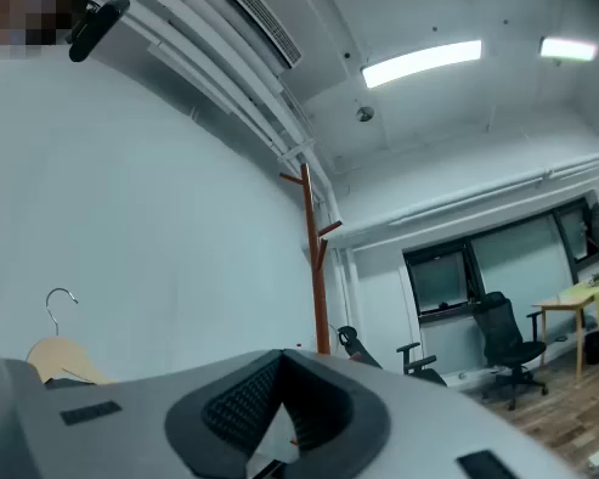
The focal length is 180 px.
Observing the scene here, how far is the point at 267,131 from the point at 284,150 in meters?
0.246

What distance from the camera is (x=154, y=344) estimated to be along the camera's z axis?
51.7 centimetres

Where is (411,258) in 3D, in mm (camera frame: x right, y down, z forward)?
(1337, 200, 2020)

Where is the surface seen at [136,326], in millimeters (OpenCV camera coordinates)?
(-606, 311, 485)

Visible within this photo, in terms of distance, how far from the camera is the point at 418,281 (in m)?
2.000

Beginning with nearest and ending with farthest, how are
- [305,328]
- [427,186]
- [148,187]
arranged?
[148,187], [305,328], [427,186]

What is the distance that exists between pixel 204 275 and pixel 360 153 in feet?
7.726

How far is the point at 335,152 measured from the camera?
227.2 centimetres

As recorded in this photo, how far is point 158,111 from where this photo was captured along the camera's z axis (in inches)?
32.13

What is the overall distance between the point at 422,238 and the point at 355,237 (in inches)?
30.86

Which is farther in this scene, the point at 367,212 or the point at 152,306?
the point at 367,212

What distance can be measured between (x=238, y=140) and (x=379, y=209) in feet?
5.279

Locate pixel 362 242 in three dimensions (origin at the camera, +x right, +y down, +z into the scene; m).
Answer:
(0.757, 0.029, 2.154)

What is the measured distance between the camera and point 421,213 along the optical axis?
5.110 feet

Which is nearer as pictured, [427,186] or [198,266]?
[198,266]

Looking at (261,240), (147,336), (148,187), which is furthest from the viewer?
(261,240)

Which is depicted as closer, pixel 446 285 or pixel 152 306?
pixel 152 306

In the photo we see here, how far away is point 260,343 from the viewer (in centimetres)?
103.5

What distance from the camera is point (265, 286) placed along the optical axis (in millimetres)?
1270

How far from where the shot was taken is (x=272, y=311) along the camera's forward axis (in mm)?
1249

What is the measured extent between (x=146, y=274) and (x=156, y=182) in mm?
453

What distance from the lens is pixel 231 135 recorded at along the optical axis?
1.441 meters

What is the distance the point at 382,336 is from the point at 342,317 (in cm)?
48.6
